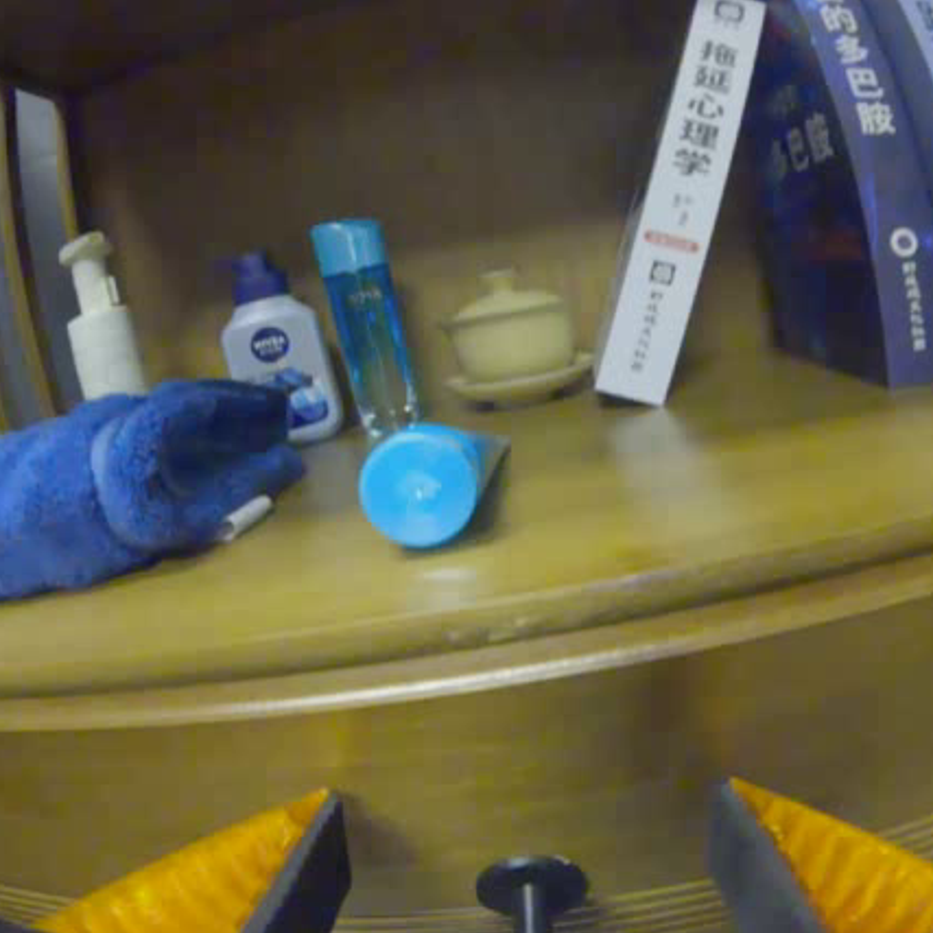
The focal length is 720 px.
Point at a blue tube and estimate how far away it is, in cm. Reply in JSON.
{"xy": [433, 483], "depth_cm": 17.9}
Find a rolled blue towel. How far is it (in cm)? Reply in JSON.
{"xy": [73, 494], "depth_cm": 19.5}
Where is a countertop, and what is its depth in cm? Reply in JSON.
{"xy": [776, 508], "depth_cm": 17.6}
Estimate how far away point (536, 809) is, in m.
0.15
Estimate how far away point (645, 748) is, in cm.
14.4
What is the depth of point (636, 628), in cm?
14.6
